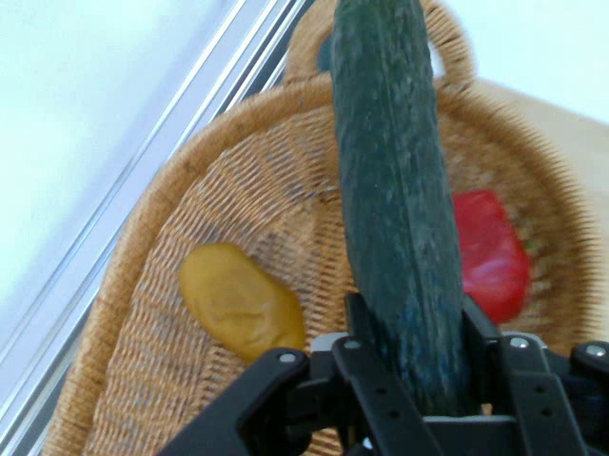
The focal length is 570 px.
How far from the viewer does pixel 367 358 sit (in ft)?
0.410

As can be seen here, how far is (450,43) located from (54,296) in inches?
13.37

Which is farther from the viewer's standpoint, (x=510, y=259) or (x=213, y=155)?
(x=213, y=155)

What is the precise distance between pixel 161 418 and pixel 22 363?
0.147m

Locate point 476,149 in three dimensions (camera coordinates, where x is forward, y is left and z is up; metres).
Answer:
(0.336, -0.099, 0.045)

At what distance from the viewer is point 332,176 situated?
0.384 meters

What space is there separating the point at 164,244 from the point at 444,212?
23.4 cm

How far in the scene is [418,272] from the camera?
0.151 m

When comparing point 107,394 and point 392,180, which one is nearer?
point 392,180

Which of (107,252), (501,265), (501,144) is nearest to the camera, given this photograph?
(501,265)

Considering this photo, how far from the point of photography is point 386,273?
0.153 m

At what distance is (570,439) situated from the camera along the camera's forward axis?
0.307 feet

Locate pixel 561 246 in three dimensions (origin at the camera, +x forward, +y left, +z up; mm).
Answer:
(290, -128, -10)

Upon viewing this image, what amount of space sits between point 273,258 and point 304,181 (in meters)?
0.056

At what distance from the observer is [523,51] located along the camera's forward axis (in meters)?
0.413

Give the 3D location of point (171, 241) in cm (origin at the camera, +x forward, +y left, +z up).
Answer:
(36.0, 8.3, -0.9)

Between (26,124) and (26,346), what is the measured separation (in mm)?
166

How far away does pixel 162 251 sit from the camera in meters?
0.356

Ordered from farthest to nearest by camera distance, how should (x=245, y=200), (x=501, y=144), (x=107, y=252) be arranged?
1. (x=107, y=252)
2. (x=245, y=200)
3. (x=501, y=144)

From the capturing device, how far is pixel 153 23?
0.474 meters

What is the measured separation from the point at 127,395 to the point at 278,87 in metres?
0.204

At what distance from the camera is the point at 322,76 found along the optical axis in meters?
0.340

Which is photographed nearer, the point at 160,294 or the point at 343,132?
the point at 343,132
